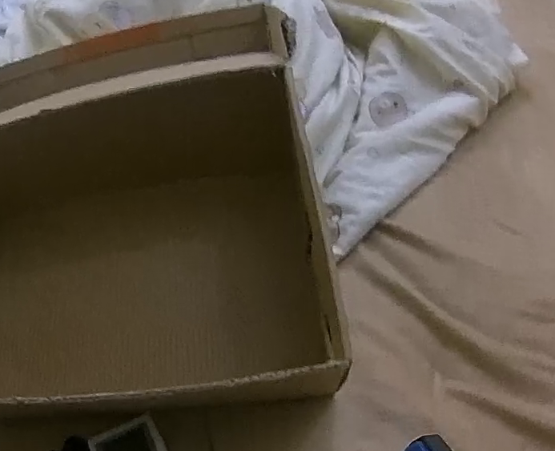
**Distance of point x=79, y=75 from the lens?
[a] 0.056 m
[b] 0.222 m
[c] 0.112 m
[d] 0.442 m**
[d] 0.442 m

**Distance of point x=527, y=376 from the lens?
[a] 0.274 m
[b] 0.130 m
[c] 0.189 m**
[a] 0.274 m

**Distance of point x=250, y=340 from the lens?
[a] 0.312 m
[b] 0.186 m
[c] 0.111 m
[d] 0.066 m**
[a] 0.312 m

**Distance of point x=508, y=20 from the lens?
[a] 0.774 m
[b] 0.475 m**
[a] 0.774 m

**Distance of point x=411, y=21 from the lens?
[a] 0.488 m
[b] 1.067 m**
[a] 0.488 m

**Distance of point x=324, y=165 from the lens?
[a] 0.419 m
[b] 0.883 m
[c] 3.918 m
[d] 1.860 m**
[a] 0.419 m

